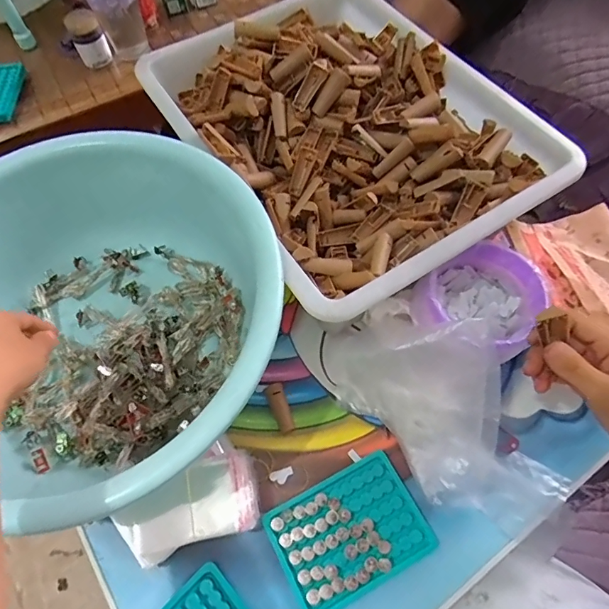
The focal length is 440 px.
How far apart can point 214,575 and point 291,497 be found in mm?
93

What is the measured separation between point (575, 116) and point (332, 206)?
0.60 m

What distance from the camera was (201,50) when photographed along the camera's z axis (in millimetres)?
534

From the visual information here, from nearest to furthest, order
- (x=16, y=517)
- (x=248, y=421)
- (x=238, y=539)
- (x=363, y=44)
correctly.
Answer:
(x=16, y=517) → (x=238, y=539) → (x=248, y=421) → (x=363, y=44)

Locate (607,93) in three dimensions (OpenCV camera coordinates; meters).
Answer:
(0.516, -0.359, 0.766)

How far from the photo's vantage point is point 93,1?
0.66m

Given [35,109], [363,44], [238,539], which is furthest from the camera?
[35,109]

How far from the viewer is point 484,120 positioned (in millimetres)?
496

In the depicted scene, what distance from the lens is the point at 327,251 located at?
1.541ft

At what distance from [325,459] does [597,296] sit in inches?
12.20

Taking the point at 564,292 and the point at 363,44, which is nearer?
the point at 564,292

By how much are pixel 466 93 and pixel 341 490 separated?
442 millimetres

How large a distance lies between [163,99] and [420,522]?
507 millimetres

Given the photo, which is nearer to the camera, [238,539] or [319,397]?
[238,539]

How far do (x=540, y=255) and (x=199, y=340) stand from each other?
37.1 cm

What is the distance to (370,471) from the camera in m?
0.42

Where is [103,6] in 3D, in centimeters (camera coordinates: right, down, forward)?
(-30.4, -45.1, 66.1)

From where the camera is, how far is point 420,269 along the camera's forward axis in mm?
375

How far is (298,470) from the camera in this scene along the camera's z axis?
42.6cm

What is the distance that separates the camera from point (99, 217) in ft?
1.65

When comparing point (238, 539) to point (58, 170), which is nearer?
point (238, 539)

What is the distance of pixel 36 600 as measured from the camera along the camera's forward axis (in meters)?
0.81

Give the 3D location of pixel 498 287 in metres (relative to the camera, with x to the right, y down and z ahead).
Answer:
(0.200, -0.017, 0.458)
